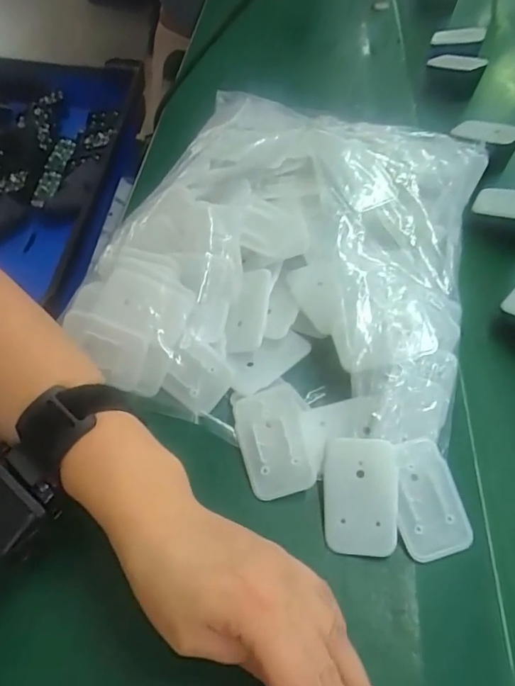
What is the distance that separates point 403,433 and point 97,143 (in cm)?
65.9

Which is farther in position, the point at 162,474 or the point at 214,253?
the point at 214,253

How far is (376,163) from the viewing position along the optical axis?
0.39 meters

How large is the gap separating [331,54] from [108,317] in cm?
53.7

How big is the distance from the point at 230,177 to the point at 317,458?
234 millimetres

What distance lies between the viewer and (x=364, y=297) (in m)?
0.34

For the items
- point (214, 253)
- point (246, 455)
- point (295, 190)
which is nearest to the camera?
point (246, 455)

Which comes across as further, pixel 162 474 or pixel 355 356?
pixel 355 356

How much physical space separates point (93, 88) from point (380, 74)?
432 mm

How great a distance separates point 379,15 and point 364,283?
0.48 metres

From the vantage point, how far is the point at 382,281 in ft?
1.14

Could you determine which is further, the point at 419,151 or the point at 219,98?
the point at 219,98

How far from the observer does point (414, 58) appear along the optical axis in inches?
32.64

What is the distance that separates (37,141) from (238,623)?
74.8cm

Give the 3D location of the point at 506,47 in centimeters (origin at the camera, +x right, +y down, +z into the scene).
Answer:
(80.8, -96.2, 160.5)

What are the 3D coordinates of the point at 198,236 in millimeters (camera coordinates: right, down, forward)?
(-43, -79, 364)

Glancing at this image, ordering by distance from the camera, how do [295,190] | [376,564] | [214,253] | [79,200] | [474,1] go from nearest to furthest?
1. [376,564]
2. [214,253]
3. [295,190]
4. [79,200]
5. [474,1]

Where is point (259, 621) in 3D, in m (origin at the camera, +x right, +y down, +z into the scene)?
(0.001, 0.119, 0.210)

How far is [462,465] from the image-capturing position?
31.7 centimetres

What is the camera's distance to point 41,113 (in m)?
0.75

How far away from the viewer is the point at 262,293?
0.38m

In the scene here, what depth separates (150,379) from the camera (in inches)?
13.66

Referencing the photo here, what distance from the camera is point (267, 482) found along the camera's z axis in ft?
1.03
